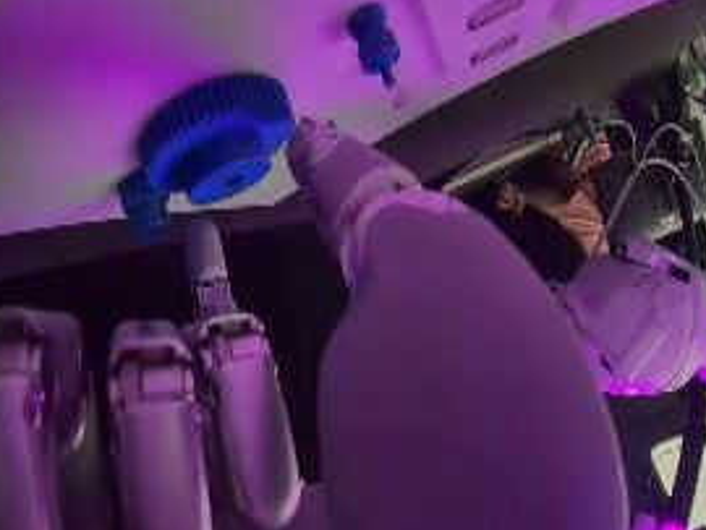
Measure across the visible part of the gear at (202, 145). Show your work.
Physical span ≈ 5.6 cm
Edge pixels: (144, 175), (289, 102)
Span in pixels = √((289 - 144)² + (175 - 102)²) = 162 px
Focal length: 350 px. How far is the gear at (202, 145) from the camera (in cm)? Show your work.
Depth = focal length · physical span / span in pixels = 350 · 5.6 / 162 = 12.1 cm
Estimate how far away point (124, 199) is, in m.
0.137
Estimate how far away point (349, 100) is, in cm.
16.1
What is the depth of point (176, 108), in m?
0.103
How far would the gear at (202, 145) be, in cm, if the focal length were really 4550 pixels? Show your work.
Depth = focal length · physical span / span in pixels = 4550 · 5.6 / 162 = 157.3 cm
